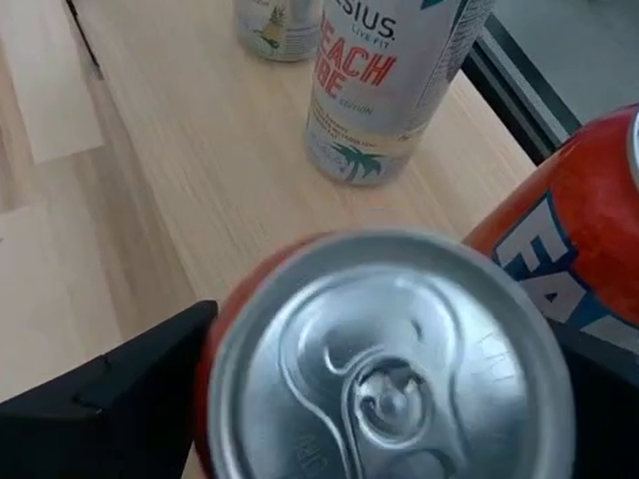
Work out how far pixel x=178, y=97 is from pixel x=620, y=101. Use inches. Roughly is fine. 68 in.
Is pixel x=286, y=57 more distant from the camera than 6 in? Yes.
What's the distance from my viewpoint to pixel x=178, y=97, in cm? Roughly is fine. 24 cm.
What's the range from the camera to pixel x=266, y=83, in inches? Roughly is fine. 10 in.
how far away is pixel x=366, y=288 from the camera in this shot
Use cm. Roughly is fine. 7 cm.
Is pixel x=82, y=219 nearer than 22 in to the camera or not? Yes.
